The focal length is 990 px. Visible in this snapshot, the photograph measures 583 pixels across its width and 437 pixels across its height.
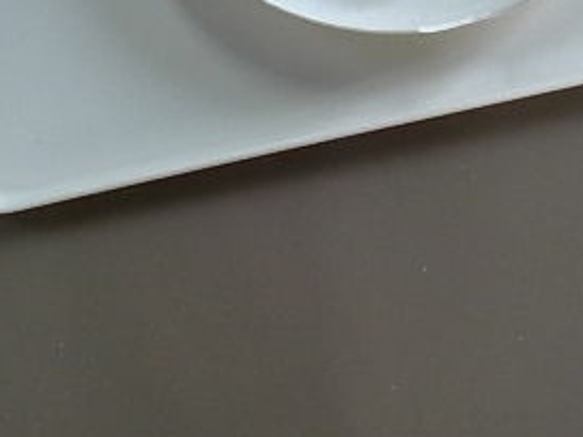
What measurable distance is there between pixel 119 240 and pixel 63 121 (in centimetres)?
5.1

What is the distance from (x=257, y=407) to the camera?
36.2cm

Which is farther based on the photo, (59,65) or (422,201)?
(59,65)

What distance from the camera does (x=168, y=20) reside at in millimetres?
380

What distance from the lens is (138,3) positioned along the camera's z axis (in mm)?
383

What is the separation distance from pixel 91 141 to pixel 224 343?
0.093 m

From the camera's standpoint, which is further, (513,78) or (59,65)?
(59,65)

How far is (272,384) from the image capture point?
0.361 meters

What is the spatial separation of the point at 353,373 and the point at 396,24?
12.5 cm

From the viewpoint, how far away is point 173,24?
37.9cm

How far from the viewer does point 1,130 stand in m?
0.389

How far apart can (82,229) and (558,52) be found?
18.7 cm

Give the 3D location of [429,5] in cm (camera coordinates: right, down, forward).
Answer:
(4.9, -7.6, 35.5)

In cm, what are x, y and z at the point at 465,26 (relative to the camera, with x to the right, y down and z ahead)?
(6.2, -6.9, 35.7)

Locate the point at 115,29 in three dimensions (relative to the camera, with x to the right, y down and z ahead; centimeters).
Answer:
(-6.8, -7.3, 38.4)

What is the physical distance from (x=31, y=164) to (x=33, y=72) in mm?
36

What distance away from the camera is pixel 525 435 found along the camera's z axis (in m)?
0.343

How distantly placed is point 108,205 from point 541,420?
17.7 cm

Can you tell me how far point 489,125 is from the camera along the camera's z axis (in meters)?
0.355

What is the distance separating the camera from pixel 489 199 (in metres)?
0.353
